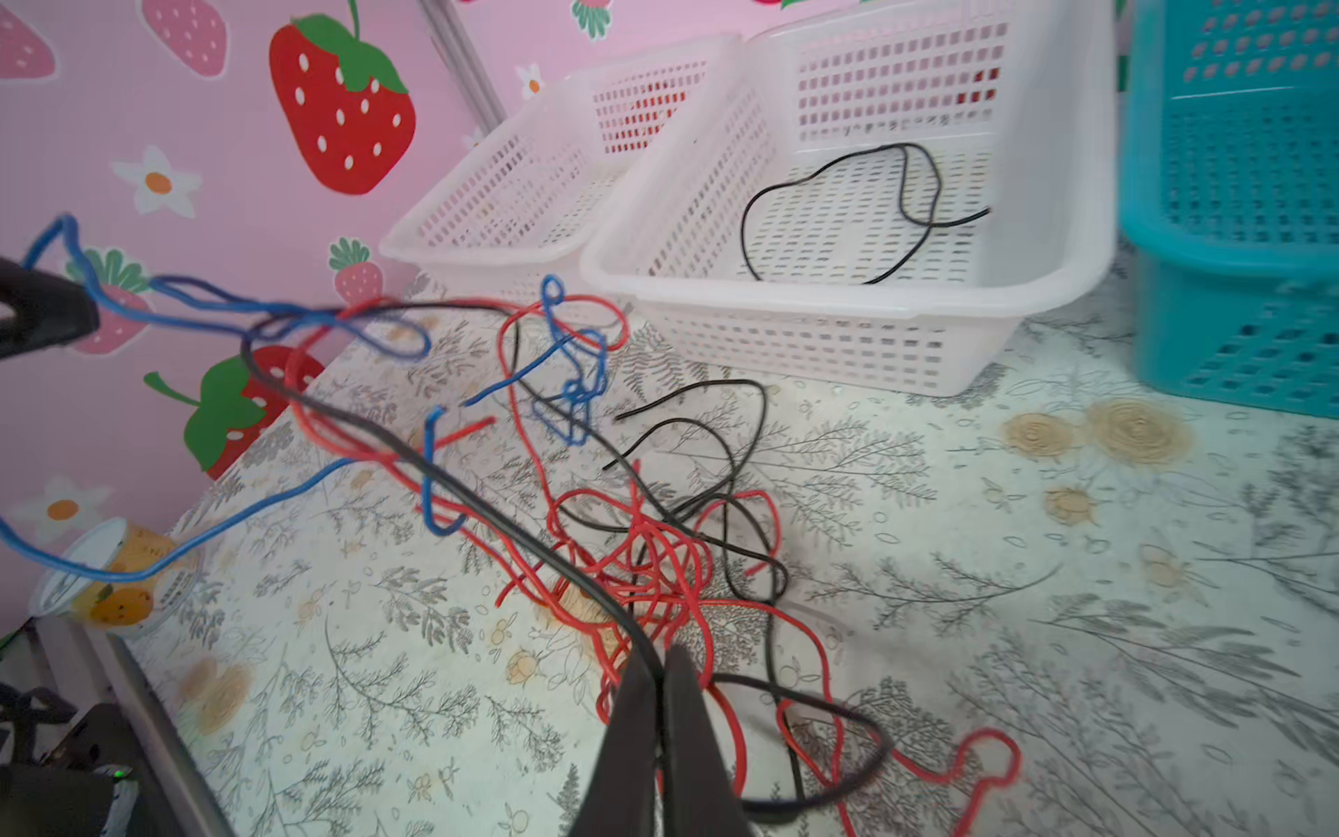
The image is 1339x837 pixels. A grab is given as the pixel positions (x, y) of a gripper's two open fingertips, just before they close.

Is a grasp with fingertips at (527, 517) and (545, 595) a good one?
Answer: No

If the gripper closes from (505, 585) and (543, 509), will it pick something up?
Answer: Yes

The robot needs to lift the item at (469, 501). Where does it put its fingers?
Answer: [[471, 555], [520, 492]]

